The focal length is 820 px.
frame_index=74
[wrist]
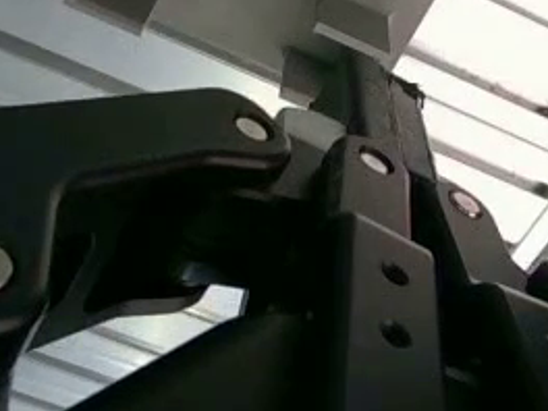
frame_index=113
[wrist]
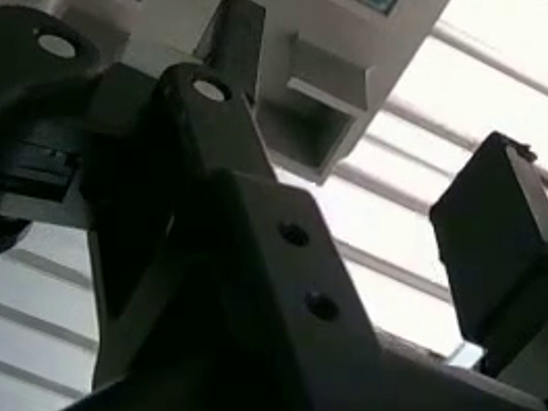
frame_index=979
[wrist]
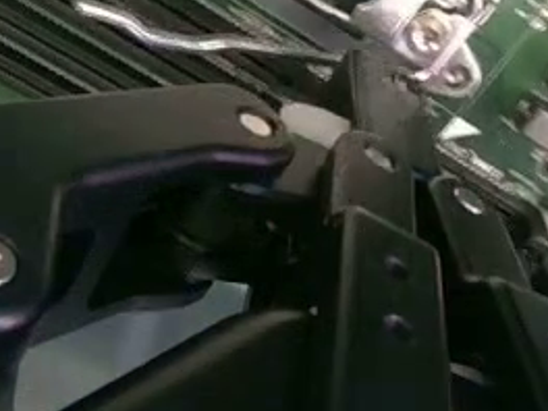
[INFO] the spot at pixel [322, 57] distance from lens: 170 millimeters.
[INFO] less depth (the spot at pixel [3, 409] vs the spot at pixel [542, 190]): The spot at pixel [3, 409].
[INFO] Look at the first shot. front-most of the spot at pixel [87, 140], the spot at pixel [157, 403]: The spot at pixel [157, 403].
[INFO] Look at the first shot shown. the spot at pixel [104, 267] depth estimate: 104 millimeters.
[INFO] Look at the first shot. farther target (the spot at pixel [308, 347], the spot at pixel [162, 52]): The spot at pixel [162, 52].
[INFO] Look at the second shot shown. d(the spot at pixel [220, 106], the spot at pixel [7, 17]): 30 millimeters.
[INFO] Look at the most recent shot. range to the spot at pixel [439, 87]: 173 millimeters.
